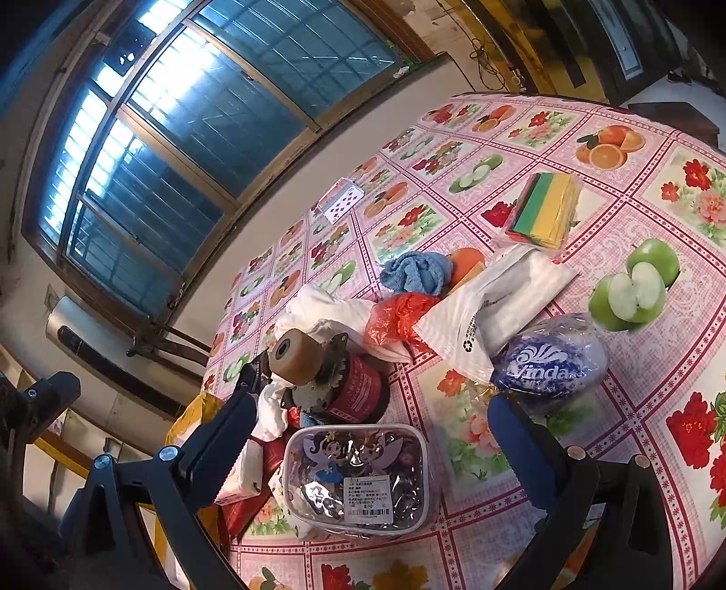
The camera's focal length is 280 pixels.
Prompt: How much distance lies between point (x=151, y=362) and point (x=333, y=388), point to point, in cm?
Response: Straight line: 212.2 cm.

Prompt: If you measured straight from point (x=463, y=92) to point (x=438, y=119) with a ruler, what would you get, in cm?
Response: Just about 93.5 cm.

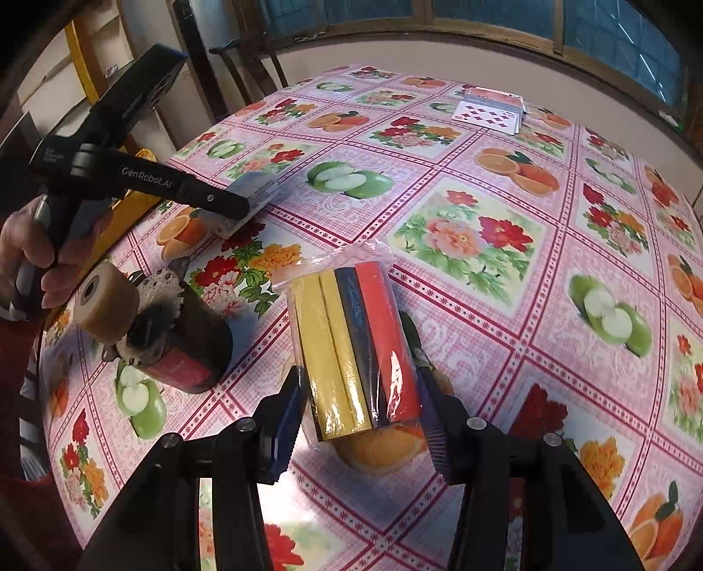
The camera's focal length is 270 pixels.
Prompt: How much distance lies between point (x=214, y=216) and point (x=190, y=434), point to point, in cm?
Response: Straight line: 16.2 cm.

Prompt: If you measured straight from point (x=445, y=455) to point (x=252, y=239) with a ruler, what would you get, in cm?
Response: Just about 19.8 cm.

